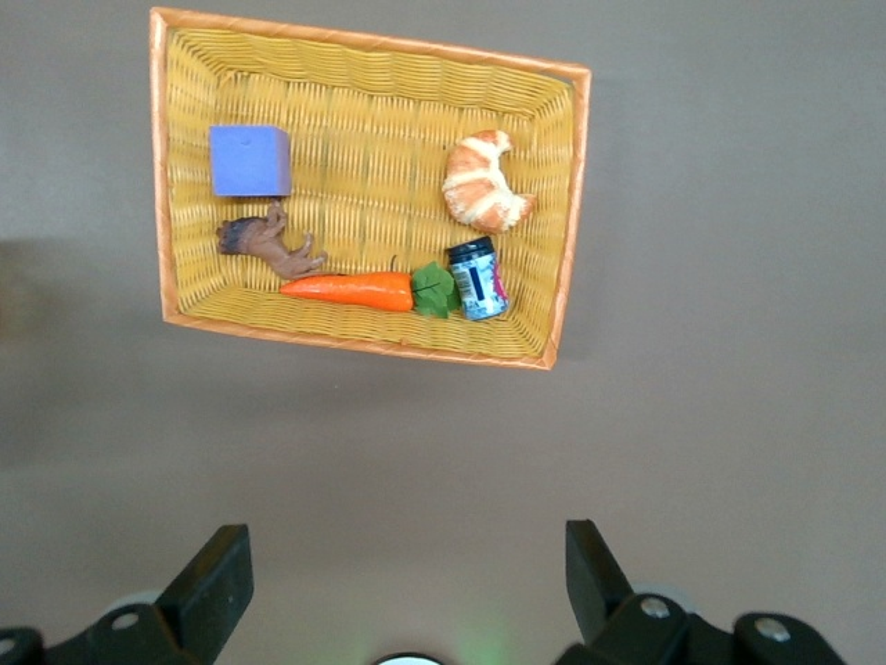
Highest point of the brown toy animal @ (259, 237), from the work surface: 1 in.
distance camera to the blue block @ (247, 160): 19 in.
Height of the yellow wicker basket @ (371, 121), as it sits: 3 in.
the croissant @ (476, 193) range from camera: 20 in.
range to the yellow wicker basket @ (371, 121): 21 in.
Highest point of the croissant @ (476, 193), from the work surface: 2 in.
